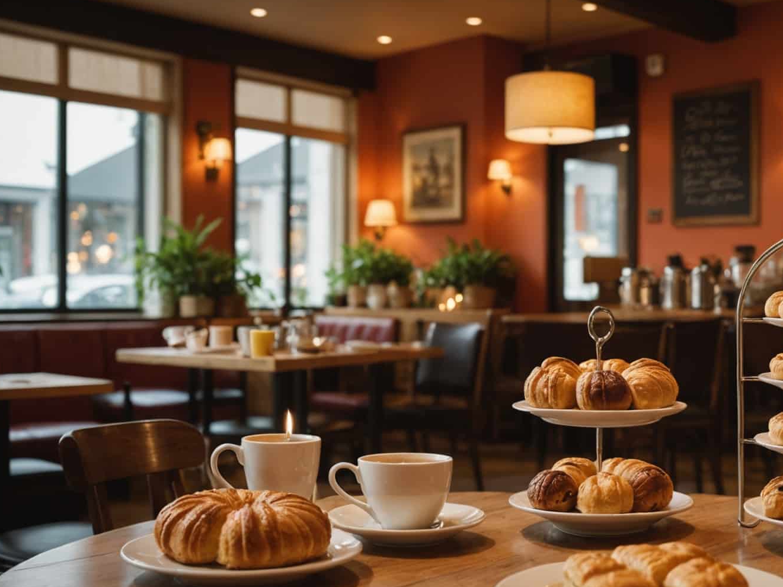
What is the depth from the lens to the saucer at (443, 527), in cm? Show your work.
Edge pixels: (329, 520), (485, 517)
Physical size across the view ≈ 20.5 cm
Size in pixels = √((485 − 329)² + (520 − 517)²) = 156 px
Focal length ≈ 970 px
Depth = focal length × physical size / size in pixels = 970 × 20.5 / 156 = 127.5 cm
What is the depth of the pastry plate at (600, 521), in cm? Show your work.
Edge pixels: (508, 504), (693, 504)
Physical size across the view ≈ 24.2 cm
Size in pixels = 693 − 508 = 185 px
Depth = focal length × physical size / size in pixels = 970 × 24.2 / 185 = 126.9 cm
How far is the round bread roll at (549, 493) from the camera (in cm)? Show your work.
Edge pixels: (526, 490), (578, 490)
Physical size across the view ≈ 6.8 cm
Size in pixels = 578 − 526 = 52 px
Depth = focal length × physical size / size in pixels = 970 × 6.8 / 52 = 126.8 cm
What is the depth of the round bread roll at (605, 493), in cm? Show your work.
Edge pixels: (577, 493), (633, 493)
Physical size across the view ≈ 7.3 cm
Size in pixels = 633 − 577 = 56 px
Depth = focal length × physical size / size in pixels = 970 × 7.3 / 56 = 126.4 cm
